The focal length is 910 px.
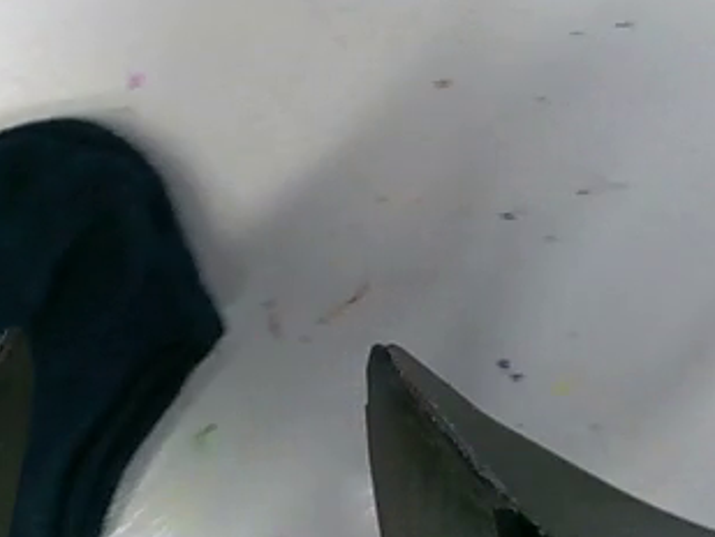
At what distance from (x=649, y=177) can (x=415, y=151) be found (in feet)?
0.162

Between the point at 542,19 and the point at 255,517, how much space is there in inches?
4.90

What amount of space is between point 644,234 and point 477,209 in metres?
0.035

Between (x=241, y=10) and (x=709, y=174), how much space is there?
0.105m

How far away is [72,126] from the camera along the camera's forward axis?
192mm

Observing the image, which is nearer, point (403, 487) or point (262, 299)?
point (403, 487)

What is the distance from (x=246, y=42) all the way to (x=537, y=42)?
0.203 feet

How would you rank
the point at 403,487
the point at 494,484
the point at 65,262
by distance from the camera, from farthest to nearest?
1. the point at 65,262
2. the point at 403,487
3. the point at 494,484

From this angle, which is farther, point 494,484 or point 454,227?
point 454,227

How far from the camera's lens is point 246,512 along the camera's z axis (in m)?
0.202

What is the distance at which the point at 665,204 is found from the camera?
0.201 meters

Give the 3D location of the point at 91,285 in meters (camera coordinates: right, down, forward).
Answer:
(-0.056, 0.004, 0.185)

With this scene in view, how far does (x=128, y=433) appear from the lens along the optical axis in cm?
19.0

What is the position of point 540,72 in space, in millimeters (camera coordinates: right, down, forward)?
(38, -42, 198)

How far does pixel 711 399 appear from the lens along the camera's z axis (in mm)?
204

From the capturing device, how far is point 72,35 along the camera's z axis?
7.60 inches

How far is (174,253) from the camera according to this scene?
0.619 feet

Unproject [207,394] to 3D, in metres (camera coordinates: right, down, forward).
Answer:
(-0.034, 0.028, 0.200)

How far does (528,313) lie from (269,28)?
0.083m

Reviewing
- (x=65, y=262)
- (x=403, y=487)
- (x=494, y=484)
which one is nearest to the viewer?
(x=494, y=484)

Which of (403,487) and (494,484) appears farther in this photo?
(403,487)

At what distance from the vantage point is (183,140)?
0.642ft

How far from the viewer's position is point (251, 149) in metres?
0.196
